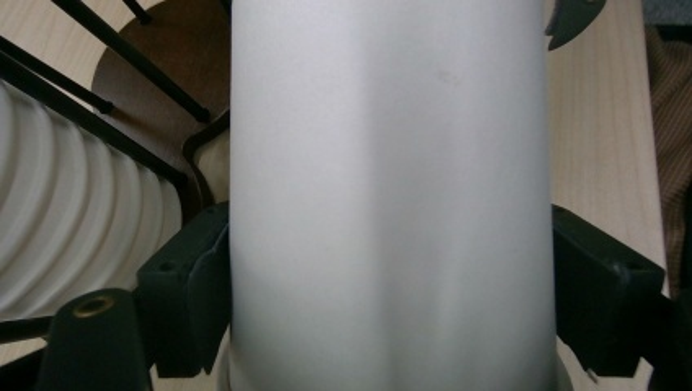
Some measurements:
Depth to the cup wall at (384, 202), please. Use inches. Approximately 2.1 inches
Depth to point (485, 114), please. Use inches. Approximately 2.2 inches
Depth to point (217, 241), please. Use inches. Approximately 2.8 inches
